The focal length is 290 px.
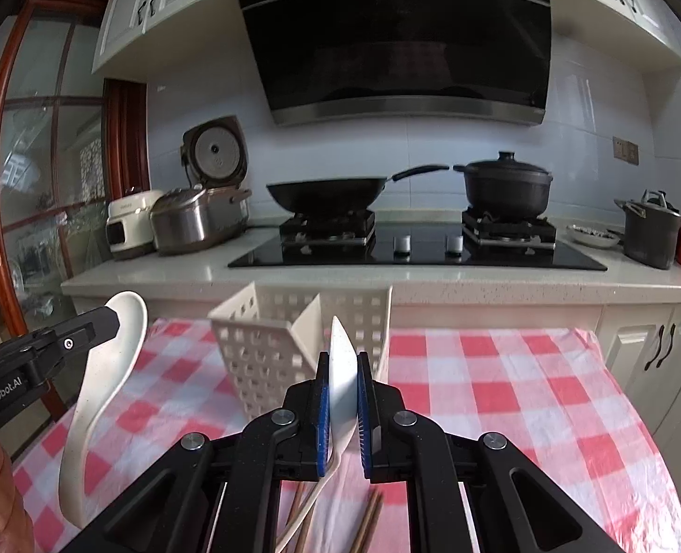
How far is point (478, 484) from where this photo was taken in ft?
0.172

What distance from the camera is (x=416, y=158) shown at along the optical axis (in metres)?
0.903

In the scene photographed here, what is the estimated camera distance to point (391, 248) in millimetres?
595

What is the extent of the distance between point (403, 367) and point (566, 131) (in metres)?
1.072

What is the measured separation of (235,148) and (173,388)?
83.7 centimetres

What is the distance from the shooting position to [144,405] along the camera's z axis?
1.004 ft

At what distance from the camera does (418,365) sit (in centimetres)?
37.5

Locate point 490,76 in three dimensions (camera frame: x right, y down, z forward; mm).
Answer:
(439, -603, 620)

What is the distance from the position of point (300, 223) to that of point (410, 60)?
57.8 centimetres

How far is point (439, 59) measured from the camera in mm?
622

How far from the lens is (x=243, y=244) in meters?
0.794

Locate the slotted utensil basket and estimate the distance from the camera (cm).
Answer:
(265, 347), 22.3 cm

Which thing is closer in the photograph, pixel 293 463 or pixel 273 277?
pixel 293 463

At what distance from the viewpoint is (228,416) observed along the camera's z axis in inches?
11.84

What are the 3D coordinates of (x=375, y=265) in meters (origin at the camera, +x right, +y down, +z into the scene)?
(0.062, -0.019, 0.504)

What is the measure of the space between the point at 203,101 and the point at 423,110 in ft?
2.863

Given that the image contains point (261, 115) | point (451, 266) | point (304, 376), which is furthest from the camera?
point (261, 115)

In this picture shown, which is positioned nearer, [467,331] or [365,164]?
[467,331]
